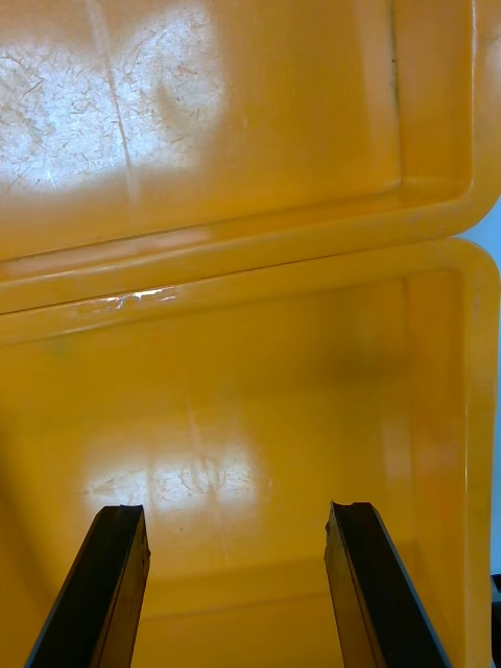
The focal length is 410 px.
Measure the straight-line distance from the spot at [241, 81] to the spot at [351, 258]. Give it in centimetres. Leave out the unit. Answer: 11.7
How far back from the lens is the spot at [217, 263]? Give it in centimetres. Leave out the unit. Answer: 18.4
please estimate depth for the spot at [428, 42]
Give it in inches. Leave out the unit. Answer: 7.3
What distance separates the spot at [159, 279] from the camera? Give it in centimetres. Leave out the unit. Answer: 18.6
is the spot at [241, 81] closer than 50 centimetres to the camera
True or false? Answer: True.
